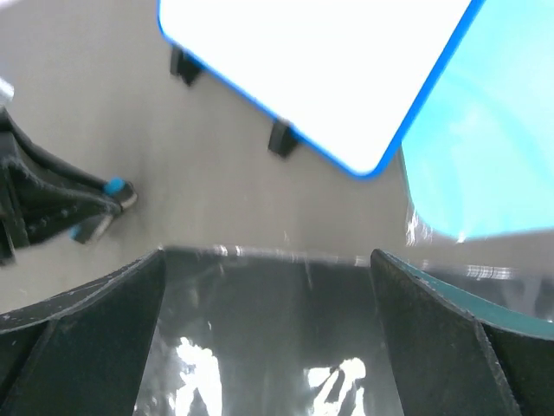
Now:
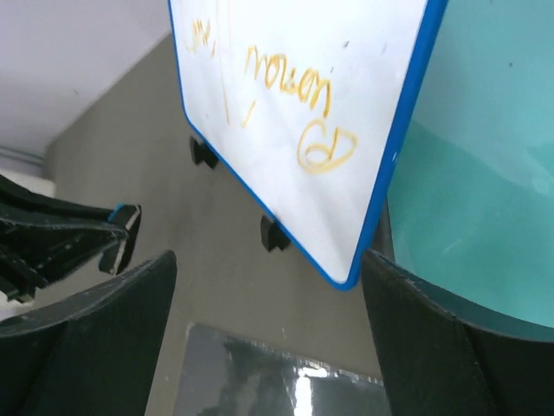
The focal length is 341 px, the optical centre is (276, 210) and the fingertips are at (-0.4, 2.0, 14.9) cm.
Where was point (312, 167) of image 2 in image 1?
[338, 61]
